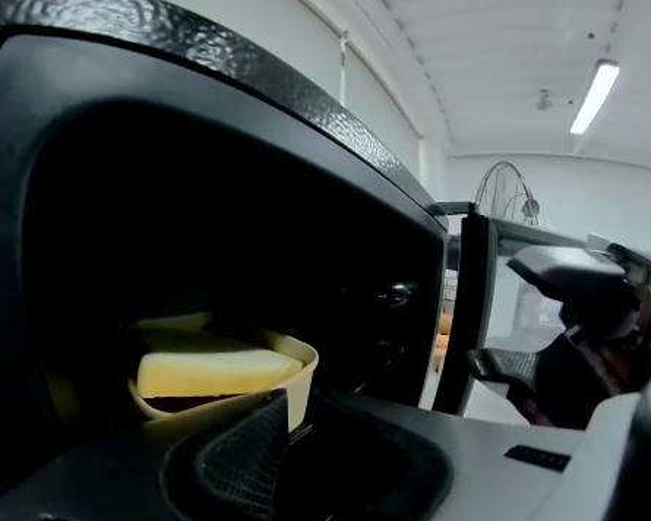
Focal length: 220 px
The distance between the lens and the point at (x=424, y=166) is 256 cm.
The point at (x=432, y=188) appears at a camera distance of 254 cm.
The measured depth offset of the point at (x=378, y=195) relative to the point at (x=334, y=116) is 3 cm.
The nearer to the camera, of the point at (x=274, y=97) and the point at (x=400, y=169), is the point at (x=274, y=97).
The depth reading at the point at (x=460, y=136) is 289 cm.
